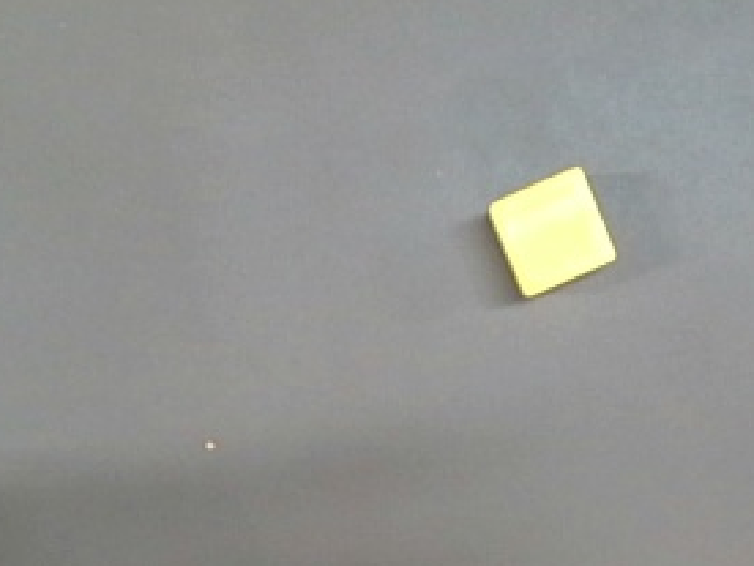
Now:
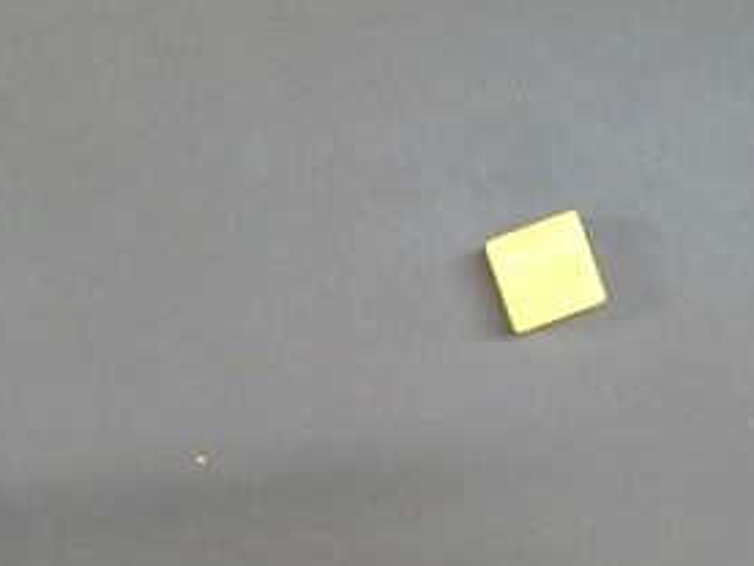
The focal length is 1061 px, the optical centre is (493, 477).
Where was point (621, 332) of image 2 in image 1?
[632, 291]
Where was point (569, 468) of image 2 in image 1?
[587, 434]
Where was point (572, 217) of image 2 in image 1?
[577, 174]
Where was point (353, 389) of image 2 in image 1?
[361, 365]
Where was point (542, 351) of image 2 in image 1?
[552, 315]
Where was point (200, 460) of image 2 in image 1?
[208, 446]
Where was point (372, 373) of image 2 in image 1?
[380, 347]
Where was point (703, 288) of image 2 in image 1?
[715, 241]
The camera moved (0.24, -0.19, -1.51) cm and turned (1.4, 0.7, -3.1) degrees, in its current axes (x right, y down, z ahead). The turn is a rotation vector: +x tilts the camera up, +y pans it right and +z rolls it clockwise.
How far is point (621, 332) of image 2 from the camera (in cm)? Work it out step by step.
In image 1: (632, 291)
Lens distortion: small
With the camera's turn undone = (632, 291) rotated by (-1.4, -0.7, 3.1) degrees = (627, 325)
Parallax in y = 325 − 332 = -7 px, too small to triangulate
Depth ≈ 59.5 cm
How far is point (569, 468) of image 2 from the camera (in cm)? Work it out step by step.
In image 1: (587, 434)
Lens distortion: small
With the camera's turn undone = (587, 434) rotated by (-1.4, -0.7, 3.1) degrees = (575, 465)
Parallax in x = 575 − 569 = 6 px, too small to triangulate
Depth ≈ 60.8 cm
